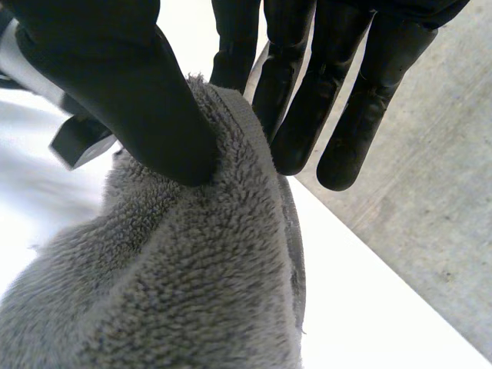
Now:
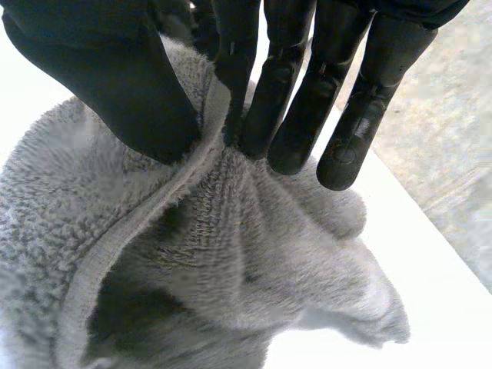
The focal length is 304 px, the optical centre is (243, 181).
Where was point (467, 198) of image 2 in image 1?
[378, 213]
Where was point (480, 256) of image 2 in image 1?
[398, 257]
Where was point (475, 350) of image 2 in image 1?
[397, 335]
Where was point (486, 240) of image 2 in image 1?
[398, 244]
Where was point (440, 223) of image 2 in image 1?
[365, 236]
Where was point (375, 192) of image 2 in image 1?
[308, 224]
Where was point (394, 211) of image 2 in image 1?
[326, 236]
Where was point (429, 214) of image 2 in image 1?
[356, 230]
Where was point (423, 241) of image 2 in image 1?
[352, 256]
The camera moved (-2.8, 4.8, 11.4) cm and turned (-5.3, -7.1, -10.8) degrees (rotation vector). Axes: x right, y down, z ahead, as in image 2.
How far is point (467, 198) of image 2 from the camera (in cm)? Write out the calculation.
Same point in image 1: (378, 213)
Lens distortion: small
With the camera's turn undone = (378, 213) rotated by (5.3, 7.1, 10.8) degrees = (418, 216)
Disparity in x = 418 − 467 = -49 px
Pixels from centre = 418 − 243 = 175 px
Depth = (focal length × move right − pixels from centre × move ahead) / disparity = (304 × (-2.8) − 175 × 11.4) / (-49) = (-851.2 − 1995) / (-49) = -2846.2 / (-49) = 58.1 cm
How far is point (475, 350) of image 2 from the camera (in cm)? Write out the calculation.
Same point in image 1: (397, 335)
Lens distortion: small
With the camera's turn undone = (397, 335) rotated by (5.3, 7.1, 10.8) degrees = (408, 340)
Disparity in x = 408 − 475 = -67 px
Pixels from centre = 408 − 243 = 165 px
Depth = (focal length × move right − pixels from centre × move ahead) / disparity = (304 × (-2.8) − 165 × 11.4) / (-67) = (-851.2 − 1881) / (-67) = -2732.2 / (-67) = 40.8 cm
